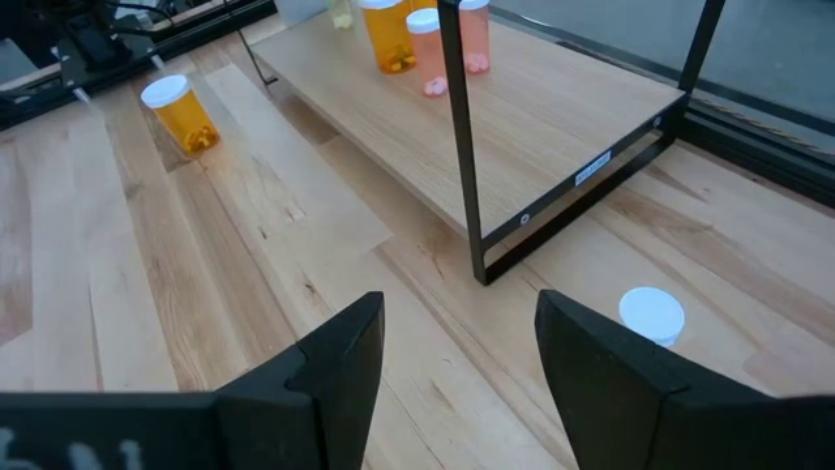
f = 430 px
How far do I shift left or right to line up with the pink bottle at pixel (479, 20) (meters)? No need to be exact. 0.03 m to the right
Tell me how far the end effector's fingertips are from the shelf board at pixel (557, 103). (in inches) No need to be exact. 10 in
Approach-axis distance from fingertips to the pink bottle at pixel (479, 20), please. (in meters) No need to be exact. 0.27 m
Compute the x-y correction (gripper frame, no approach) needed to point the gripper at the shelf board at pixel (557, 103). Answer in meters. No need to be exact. 0.09 m to the right, 0.04 m up
